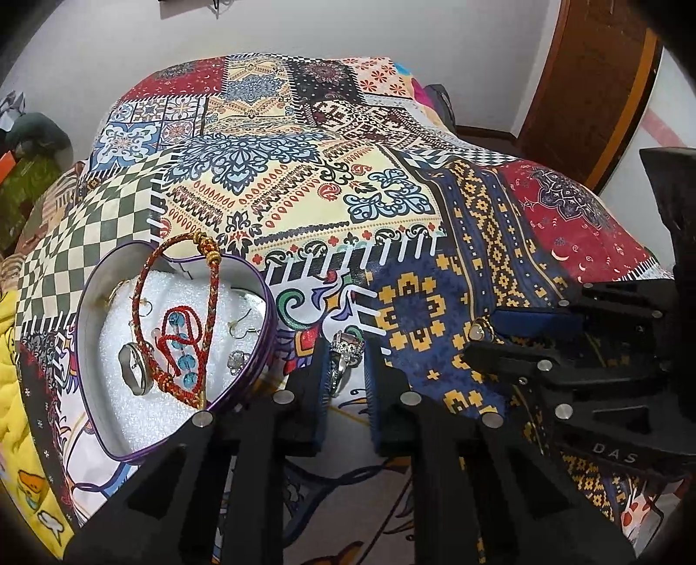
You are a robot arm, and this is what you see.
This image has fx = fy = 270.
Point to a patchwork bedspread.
<304, 195>
